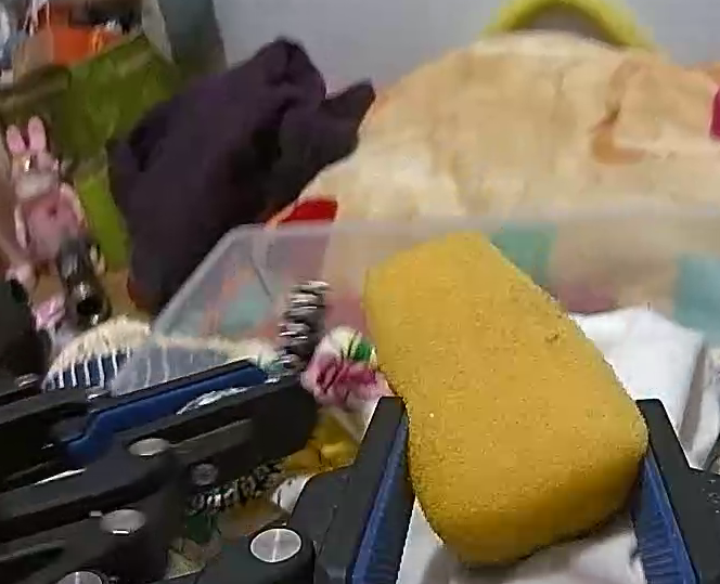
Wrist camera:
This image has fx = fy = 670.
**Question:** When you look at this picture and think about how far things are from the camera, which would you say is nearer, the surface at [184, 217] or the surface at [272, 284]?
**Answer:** surface at [272, 284]

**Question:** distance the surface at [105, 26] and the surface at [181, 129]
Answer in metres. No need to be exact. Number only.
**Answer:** 1.05

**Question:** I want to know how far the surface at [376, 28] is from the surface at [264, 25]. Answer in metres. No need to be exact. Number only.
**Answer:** 0.33

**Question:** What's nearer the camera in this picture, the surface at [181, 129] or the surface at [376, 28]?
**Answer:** surface at [181, 129]

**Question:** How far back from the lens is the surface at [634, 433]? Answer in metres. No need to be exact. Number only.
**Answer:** 0.10

